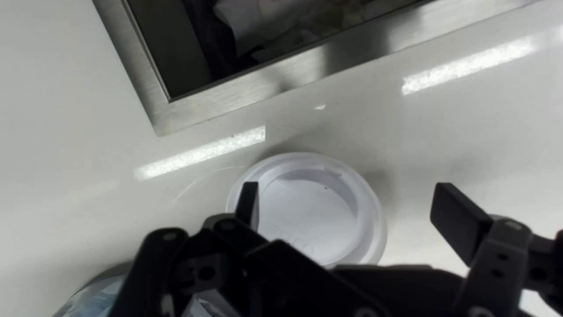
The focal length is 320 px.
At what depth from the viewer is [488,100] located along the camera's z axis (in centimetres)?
16.3

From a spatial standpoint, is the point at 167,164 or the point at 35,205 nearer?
the point at 167,164

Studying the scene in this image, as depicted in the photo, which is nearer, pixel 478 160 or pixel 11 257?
pixel 478 160

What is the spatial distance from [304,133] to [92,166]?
0.143m

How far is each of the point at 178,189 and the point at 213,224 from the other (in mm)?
102

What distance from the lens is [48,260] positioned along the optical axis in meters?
0.249

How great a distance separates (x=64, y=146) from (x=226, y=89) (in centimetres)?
12.0

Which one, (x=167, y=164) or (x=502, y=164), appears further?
(x=167, y=164)

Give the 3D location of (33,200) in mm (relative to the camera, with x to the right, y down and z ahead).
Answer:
(-180, 30, 232)

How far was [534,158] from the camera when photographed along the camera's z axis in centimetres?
16.9

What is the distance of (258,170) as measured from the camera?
0.192 meters

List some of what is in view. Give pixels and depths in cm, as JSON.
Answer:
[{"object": "white round lid", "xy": [308, 215], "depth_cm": 20.0}]

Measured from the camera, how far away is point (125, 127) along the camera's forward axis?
20.0 centimetres

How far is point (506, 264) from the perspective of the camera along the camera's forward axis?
8.8 cm

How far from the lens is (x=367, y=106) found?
0.173 metres

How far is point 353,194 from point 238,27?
0.222 m

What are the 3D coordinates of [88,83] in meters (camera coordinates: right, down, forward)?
(-0.118, -0.046, 0.195)

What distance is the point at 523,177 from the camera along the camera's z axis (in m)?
0.173
